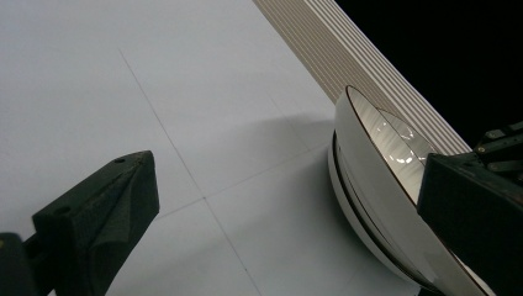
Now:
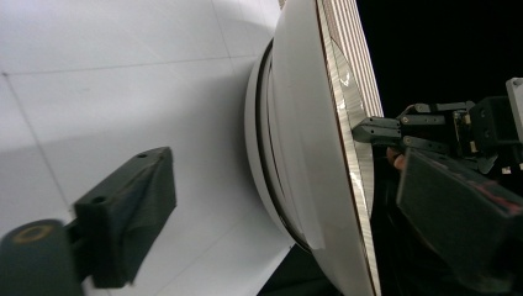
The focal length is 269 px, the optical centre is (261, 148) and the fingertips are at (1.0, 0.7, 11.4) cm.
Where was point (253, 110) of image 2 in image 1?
[338, 180]
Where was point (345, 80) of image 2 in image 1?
[412, 134]
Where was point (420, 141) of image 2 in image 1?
[507, 163]
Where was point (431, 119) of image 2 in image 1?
[510, 140]
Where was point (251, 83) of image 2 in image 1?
[330, 162]
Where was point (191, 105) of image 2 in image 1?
[295, 190]
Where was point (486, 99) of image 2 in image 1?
out of view
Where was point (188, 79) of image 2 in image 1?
[287, 174]
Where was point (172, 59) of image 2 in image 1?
[274, 164]
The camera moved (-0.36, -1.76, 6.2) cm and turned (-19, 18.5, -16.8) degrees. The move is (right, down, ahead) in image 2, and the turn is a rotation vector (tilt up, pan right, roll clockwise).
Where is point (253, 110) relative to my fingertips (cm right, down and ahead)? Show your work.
Match in image 1: (338, 180)
Lens distortion: small
Without the rotation = (338, 180) rotated by (19, -18.5, 16.8) degrees = (251, 99)
Parallax in y = 99 − 110 = -11 px
Pixels from centre = 99 − 148 = -49 px
Depth = (focal length × move down − pixels from centre × move ahead) ÷ parallax = (269 × (-1.76) − (-49) × 6.2) ÷ (-11) = (-473.44 − (-303.8)) ÷ (-11) = -169.64 ÷ (-11) = 15.4 cm
Right of the camera = (x − centre x) × depth ÷ focal length = (253 − 261) × 15.4 ÷ 269 = -0.5 cm
Down from the camera = (y − centre y) × depth ÷ focal length = (110 − 148) × 15.4 ÷ 269 = -2.2 cm
From the fingertips = (right, down, depth) − fingertips = (-0.5, -2.2, 15.4) − (1.0, 0.7, 11.4) = (-1.5, -2.9, 4.0) cm
Between the fingers? no
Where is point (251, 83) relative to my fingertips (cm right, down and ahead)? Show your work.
Match in image 1: (330, 162)
Lens distortion: small
Without the rotation = (330, 162) rotated by (19, -18.5, 16.8) degrees = (249, 79)
Parallax in y = 79 − 83 = -4 px, too small to triangulate
Estimated depth ≈ 16.3 cm
Right of the camera = (x − centre x) × depth ÷ focal length = (251 − 261) × 16.3 ÷ 269 = -0.6 cm
Down from the camera = (y − centre y) × depth ÷ focal length = (83 − 148) × 16.3 ÷ 269 = -3.9 cm
From the fingertips = (right, down, depth) − fingertips = (-0.6, -3.9, 16.3) − (1.0, 0.7, 11.4) = (-1.6, -4.6, 4.9) cm
Between the fingers? no
